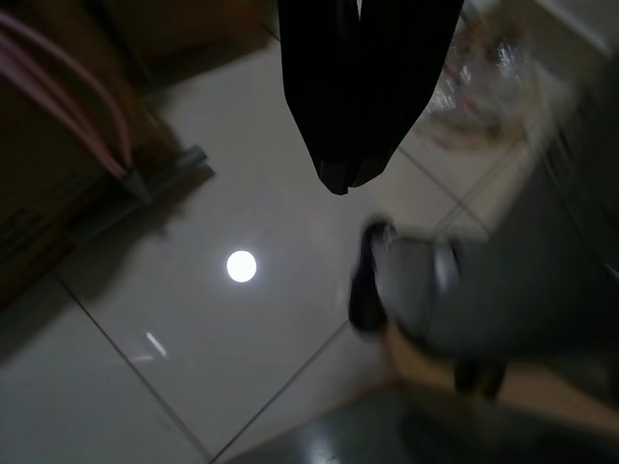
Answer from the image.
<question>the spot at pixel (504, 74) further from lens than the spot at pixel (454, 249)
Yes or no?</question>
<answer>Yes.</answer>
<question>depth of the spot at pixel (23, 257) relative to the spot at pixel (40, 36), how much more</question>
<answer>0.164 metres.</answer>
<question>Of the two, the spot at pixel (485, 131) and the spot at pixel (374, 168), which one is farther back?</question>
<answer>The spot at pixel (485, 131).</answer>
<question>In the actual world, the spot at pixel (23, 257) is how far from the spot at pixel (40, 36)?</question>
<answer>0.278 metres.</answer>
